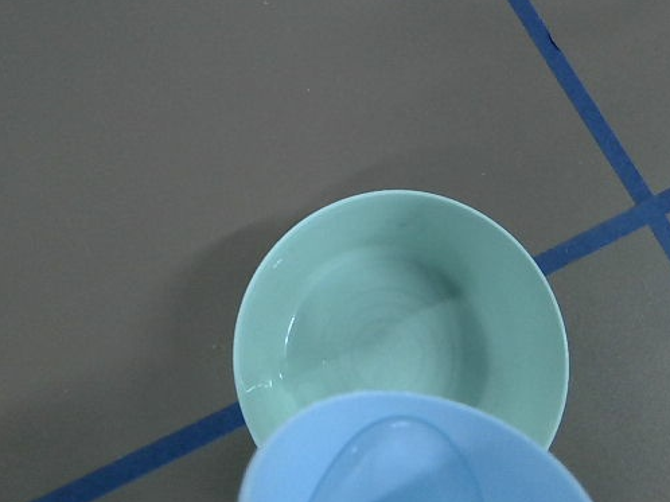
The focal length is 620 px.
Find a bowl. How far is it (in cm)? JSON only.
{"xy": [397, 290], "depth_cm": 26.8}
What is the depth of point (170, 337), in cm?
26.1
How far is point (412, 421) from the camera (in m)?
0.174
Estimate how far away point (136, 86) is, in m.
0.289
